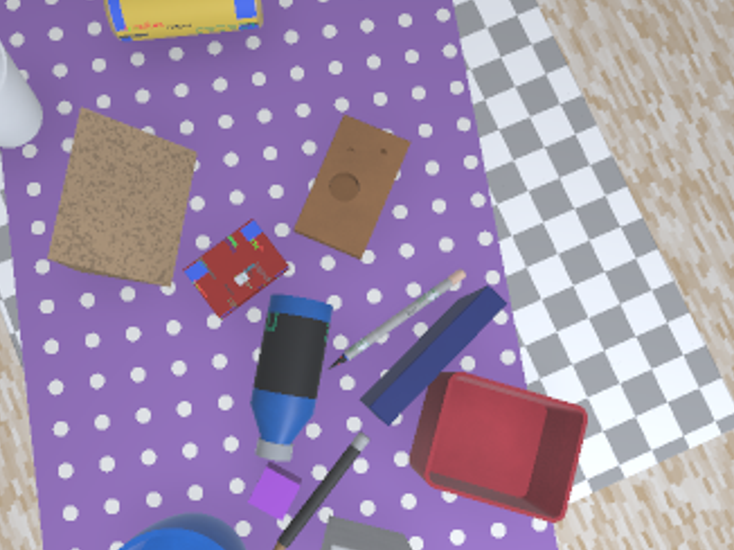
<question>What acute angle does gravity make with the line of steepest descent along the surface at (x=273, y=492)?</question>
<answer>90°</answer>
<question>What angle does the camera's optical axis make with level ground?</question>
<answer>80°</answer>
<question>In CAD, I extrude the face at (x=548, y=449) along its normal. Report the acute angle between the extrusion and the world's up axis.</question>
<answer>88°</answer>
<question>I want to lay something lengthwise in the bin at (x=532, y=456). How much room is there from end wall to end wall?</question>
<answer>10.2 centimeters</answer>
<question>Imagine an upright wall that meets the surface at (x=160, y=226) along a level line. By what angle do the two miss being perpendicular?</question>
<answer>37°</answer>
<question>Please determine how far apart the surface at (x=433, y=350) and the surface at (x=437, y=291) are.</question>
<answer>10.4 centimeters</answer>
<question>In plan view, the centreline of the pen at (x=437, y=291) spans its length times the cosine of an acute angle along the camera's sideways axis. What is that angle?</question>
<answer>36°</answer>
